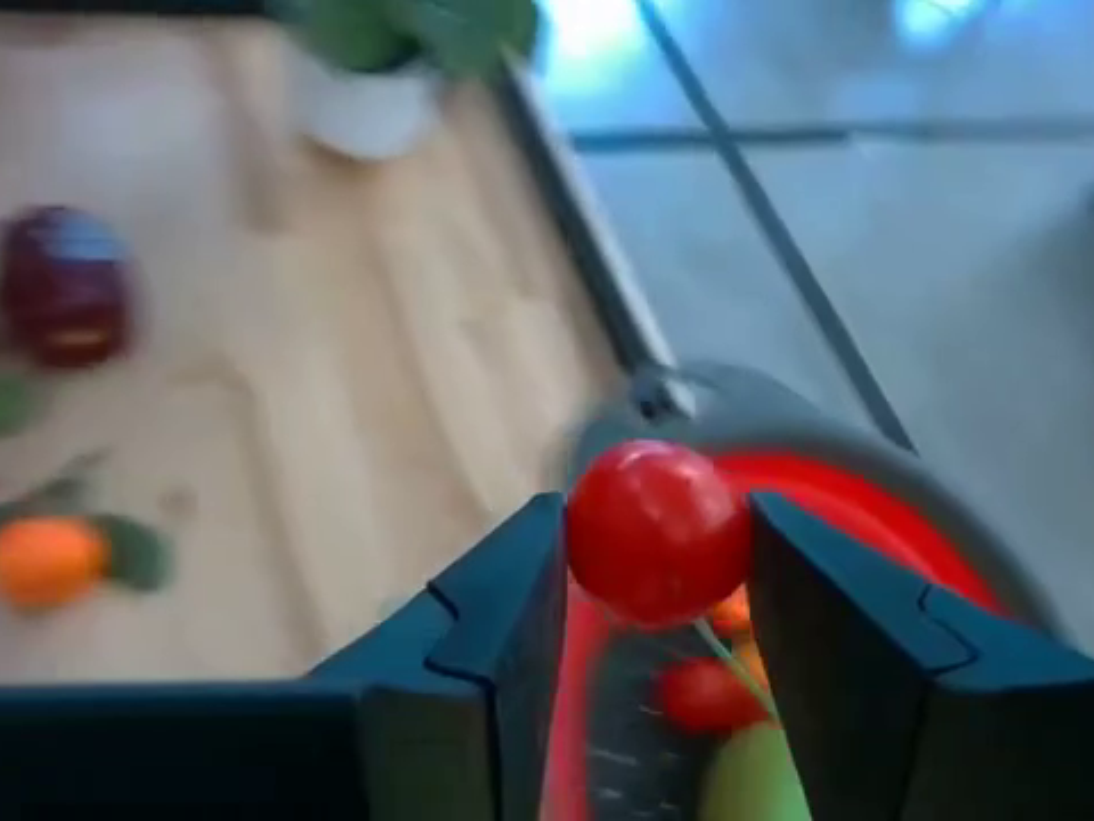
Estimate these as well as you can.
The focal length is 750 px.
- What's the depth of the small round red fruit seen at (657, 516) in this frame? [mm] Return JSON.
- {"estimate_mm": 92}
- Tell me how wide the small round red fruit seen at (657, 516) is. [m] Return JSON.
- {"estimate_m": 0.024}
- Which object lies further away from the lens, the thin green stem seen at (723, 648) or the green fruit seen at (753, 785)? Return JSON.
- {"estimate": "thin green stem"}
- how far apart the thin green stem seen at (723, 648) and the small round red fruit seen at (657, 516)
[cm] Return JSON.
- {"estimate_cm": 20.0}
